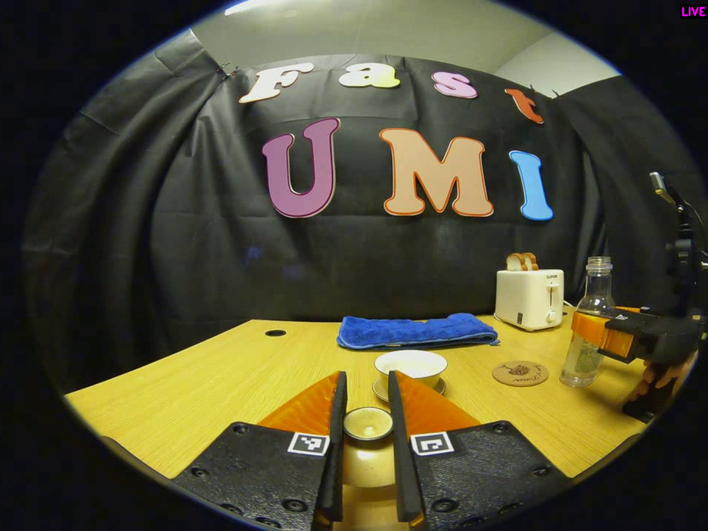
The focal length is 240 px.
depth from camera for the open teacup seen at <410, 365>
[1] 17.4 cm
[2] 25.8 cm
[2]
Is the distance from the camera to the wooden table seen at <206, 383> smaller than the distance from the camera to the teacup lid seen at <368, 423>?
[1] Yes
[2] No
[2]
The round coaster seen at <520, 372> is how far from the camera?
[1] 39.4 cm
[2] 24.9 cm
[2]
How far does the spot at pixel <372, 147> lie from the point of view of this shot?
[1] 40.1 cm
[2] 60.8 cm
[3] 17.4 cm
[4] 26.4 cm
[2]
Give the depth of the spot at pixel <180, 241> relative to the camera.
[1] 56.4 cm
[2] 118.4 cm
[1]
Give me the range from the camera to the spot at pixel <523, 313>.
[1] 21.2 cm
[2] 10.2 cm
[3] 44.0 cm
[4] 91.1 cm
[3]
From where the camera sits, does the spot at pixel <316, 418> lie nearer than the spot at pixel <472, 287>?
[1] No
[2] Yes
[2]
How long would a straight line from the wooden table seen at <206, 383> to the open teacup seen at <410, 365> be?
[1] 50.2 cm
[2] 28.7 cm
[2]
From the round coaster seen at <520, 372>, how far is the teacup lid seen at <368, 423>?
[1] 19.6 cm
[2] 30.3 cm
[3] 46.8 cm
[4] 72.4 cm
[2]
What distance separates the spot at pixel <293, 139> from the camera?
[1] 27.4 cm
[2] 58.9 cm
[2]
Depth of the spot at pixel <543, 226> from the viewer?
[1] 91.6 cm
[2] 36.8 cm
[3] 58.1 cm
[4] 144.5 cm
[3]
